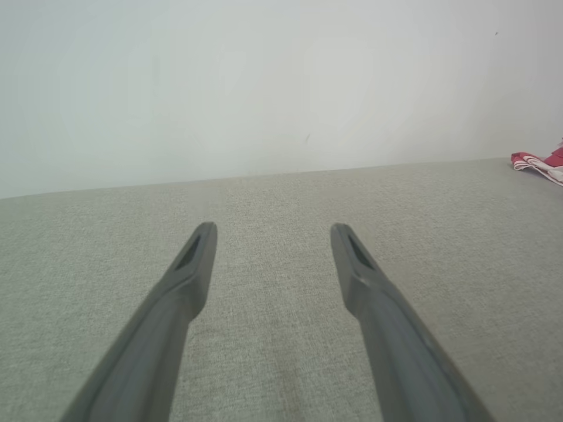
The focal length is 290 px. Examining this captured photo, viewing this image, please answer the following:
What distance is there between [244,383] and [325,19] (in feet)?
1.795

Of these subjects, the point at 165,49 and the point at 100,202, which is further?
the point at 165,49

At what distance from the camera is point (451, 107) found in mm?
637

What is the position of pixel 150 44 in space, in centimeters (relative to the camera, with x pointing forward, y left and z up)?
(43.8, 20.5, 26.2)

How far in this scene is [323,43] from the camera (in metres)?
0.508

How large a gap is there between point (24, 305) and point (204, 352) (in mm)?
139

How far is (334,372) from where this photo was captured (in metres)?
0.159

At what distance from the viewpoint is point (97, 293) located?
0.635ft

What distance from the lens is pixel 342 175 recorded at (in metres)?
0.406

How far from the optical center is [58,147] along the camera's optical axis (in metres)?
0.465

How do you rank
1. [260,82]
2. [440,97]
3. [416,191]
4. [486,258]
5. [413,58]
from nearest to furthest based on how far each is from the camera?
[486,258]
[416,191]
[260,82]
[413,58]
[440,97]

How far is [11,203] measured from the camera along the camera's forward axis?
310 mm

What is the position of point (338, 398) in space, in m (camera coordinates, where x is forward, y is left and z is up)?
(0.149, -0.031, -0.101)

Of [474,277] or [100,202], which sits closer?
[474,277]

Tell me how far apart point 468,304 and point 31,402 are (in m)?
0.281

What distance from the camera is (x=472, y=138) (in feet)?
2.264

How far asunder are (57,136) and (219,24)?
1.082 ft
